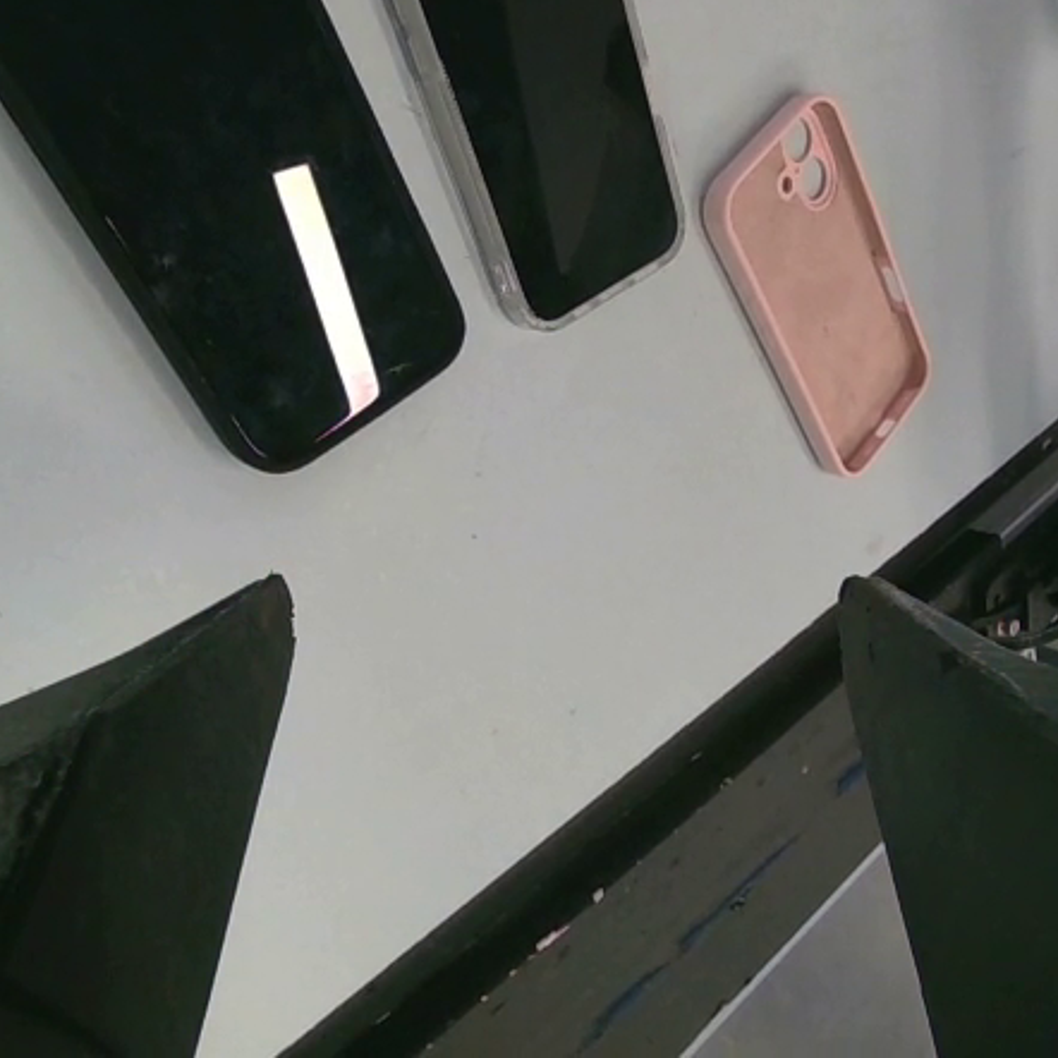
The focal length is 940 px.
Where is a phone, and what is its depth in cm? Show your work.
Position in the image: (159, 46)
Edge pixels: (69, 203), (334, 31)
Apparent size = √((334 − 69)² + (203 − 31)²) = 316 px
Real size ≈ 7.6 cm
Depth = focal length × real size ÷ apparent size = 940 × 7.6 ÷ 316 = 22.6 cm
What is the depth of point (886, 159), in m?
0.40
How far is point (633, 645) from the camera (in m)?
0.36
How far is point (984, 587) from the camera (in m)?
0.52
